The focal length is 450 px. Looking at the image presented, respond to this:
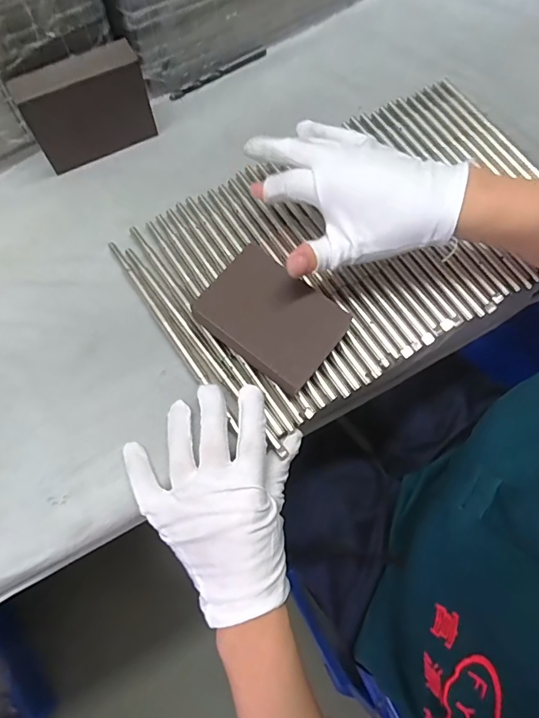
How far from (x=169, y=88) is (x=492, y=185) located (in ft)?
1.01

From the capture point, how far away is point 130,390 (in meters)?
0.34

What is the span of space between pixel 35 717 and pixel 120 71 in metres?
1.03

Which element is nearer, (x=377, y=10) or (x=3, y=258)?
(x=3, y=258)

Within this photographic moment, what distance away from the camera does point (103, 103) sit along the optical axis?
38.3 cm

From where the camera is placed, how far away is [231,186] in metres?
0.40

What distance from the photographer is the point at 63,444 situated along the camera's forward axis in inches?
12.86

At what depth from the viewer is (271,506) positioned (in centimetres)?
29.3

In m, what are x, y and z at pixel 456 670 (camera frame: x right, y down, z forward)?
(0.089, 0.149, 0.198)

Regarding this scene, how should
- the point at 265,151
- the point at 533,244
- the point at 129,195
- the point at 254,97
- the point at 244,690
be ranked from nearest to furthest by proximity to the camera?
the point at 244,690
the point at 533,244
the point at 265,151
the point at 129,195
the point at 254,97

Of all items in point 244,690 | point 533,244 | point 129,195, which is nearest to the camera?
point 244,690

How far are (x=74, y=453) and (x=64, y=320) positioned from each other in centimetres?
10.9

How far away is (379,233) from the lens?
0.30 metres

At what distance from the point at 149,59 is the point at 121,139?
70 millimetres

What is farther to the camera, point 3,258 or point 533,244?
point 3,258

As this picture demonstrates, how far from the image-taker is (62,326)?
0.36 m

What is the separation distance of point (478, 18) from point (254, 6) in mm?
231

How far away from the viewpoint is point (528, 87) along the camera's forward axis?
0.44 meters

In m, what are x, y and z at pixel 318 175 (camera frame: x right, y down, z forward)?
(0.034, -0.125, 0.320)

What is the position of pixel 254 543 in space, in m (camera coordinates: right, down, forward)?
(-0.009, 0.121, 0.281)

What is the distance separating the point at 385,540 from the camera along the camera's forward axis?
0.42 m

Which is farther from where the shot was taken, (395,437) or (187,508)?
(395,437)

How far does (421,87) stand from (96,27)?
11.28 inches
